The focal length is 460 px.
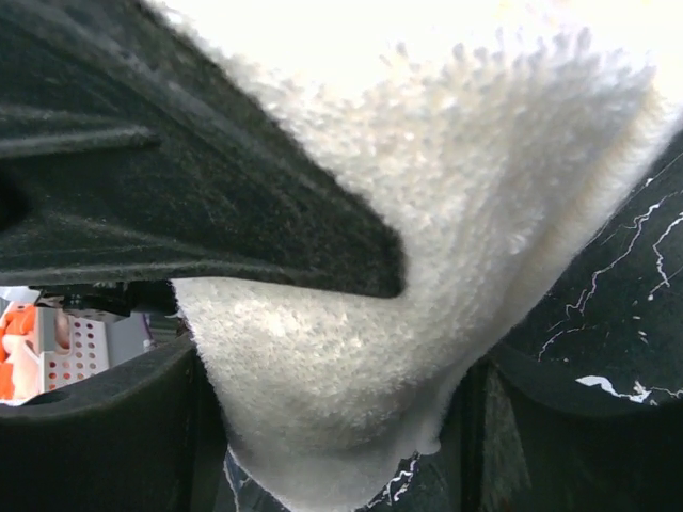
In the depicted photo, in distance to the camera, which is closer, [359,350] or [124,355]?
[359,350]

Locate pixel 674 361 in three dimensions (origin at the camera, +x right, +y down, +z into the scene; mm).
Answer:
(154, 48, 203)

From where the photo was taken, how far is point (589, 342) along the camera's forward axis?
230mm

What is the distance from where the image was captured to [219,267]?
64mm

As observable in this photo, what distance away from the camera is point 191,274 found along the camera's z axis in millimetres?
67

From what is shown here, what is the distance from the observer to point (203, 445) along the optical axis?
106mm

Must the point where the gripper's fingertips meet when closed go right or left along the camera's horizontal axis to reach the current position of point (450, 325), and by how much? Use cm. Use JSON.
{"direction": "right", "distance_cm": 1.7}

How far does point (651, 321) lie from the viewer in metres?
0.213

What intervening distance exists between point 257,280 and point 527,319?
0.226 m

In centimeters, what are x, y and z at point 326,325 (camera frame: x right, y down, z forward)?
(-0.2, 1.1, 7.0)

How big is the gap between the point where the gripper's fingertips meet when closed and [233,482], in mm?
318

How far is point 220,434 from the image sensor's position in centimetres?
12.3

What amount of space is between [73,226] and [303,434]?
0.179 feet

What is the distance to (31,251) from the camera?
0.226 ft

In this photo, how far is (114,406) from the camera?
7.0cm

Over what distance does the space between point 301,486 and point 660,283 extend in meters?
0.200

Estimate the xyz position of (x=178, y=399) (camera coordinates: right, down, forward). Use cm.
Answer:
(-3.2, 2.9, 9.3)

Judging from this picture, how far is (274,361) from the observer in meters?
0.077

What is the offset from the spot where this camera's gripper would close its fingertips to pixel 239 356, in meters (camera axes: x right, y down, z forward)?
(-0.016, -0.002, -0.070)

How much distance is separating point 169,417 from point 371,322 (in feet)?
0.155

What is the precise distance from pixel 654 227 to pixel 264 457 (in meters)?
0.217

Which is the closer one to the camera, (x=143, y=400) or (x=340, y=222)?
(x=340, y=222)

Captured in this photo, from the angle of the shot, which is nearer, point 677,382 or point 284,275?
point 284,275

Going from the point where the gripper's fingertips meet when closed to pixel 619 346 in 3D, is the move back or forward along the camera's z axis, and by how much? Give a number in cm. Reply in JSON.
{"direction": "forward", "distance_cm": 7.1}

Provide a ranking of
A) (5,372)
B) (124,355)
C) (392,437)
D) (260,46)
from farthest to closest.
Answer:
(5,372)
(124,355)
(392,437)
(260,46)

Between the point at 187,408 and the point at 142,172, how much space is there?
6.0cm

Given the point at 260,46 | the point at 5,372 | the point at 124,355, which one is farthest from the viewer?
the point at 5,372
